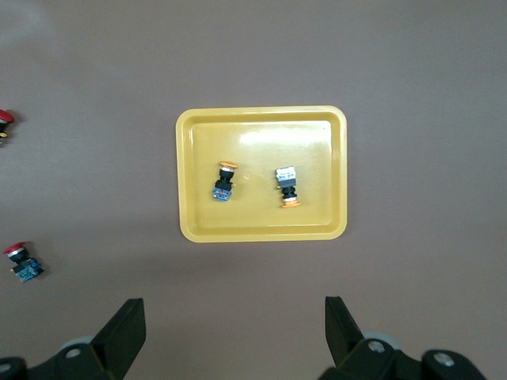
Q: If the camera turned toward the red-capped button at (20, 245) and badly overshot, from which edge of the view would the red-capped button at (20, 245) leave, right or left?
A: Right.
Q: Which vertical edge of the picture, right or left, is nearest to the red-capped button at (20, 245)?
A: Left.
